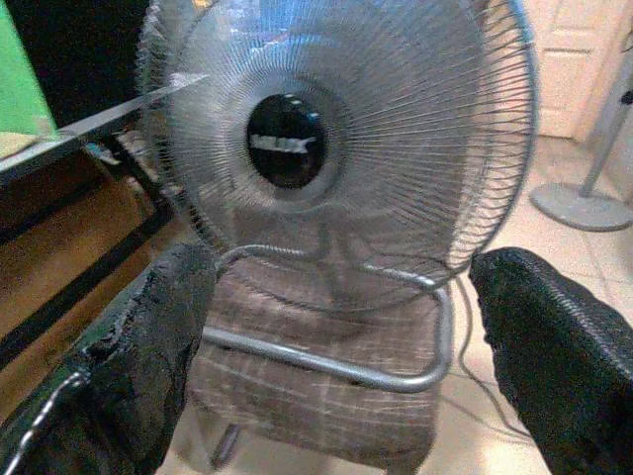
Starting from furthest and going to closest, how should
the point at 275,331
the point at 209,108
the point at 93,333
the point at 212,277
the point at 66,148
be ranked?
the point at 275,331 → the point at 66,148 → the point at 209,108 → the point at 212,277 → the point at 93,333

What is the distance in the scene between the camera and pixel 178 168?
0.39 metres

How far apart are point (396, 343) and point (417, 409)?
7.7 centimetres

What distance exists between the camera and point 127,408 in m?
0.06

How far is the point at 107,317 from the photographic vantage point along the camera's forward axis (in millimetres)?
66

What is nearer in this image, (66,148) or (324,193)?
(324,193)

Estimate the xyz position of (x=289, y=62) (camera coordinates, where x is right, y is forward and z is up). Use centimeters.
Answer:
(-2.2, 32.1, 13.7)

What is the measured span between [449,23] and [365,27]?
0.198ft

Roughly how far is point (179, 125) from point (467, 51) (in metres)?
0.25

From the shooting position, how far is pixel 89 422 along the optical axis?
0.186 feet

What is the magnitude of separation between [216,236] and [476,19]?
0.32 meters

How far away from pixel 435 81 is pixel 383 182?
9.0 cm

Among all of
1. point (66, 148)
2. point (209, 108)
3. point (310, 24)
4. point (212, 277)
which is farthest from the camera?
point (66, 148)

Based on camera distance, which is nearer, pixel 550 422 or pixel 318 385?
pixel 550 422

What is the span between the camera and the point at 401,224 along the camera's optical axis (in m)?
0.37

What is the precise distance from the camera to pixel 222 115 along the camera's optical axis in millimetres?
360

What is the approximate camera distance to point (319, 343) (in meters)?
0.49

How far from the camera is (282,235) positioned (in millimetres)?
427

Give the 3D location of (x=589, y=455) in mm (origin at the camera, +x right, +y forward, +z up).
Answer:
(43, 63, -35)

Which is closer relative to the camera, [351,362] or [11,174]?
[11,174]

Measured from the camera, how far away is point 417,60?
30.1cm

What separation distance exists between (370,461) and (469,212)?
0.32m

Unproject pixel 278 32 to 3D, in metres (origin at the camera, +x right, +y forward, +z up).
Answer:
(-0.031, 0.318, 0.161)
